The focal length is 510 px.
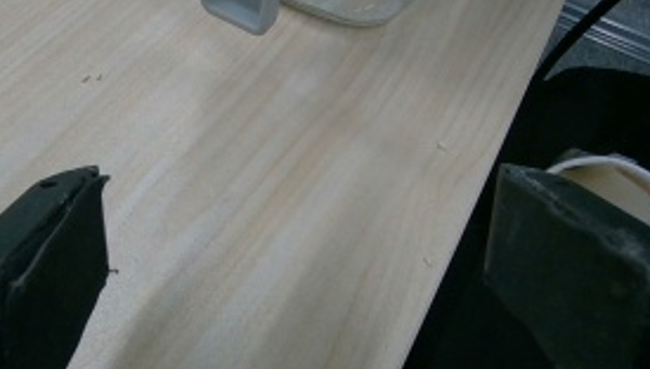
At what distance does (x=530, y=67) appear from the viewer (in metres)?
0.184

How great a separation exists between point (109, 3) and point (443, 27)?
4.63 inches

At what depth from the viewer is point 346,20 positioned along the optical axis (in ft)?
0.576

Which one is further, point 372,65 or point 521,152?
point 521,152

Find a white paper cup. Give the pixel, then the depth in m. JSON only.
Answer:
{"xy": [625, 185], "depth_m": 0.226}

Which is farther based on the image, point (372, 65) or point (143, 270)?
point (372, 65)

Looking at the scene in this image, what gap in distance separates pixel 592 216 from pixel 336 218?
72 mm

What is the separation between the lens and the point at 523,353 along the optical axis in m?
0.190

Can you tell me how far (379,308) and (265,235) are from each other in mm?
34

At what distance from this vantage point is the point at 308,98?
16.1 cm

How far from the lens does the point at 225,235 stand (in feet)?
0.438

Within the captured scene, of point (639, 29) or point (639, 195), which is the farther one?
point (639, 29)

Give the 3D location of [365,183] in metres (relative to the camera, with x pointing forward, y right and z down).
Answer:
(0.149, 0.011, 0.000)

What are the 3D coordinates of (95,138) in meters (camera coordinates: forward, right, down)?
(0.140, -0.066, -0.013)

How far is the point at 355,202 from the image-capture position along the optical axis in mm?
146

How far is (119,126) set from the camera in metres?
0.143

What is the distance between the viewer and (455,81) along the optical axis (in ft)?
0.573

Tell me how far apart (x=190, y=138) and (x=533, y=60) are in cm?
12.1
